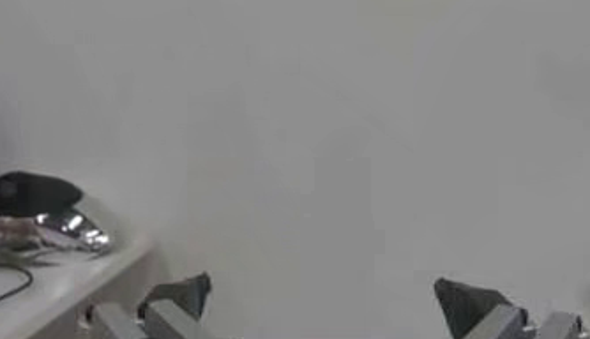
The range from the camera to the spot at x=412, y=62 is 71 cm.
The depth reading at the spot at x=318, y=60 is 73 cm.
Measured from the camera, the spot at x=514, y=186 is 71 cm away.
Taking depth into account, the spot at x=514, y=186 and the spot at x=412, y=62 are 20 cm apart.
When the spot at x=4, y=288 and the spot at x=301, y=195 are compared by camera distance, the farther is the spot at x=301, y=195.
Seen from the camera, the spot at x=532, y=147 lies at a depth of 70 cm.
